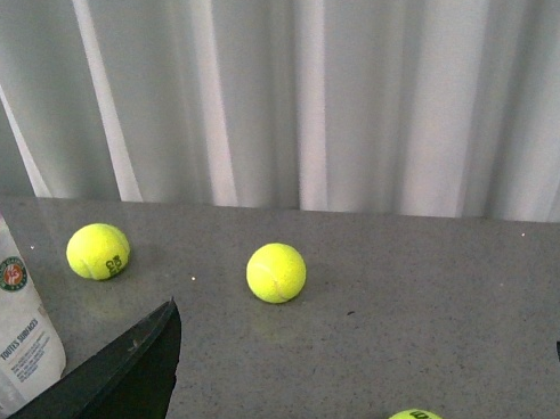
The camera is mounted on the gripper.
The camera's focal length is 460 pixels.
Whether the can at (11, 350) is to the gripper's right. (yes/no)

No.

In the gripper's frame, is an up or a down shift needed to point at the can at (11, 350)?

Down.

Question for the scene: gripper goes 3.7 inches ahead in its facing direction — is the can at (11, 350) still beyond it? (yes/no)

Yes.

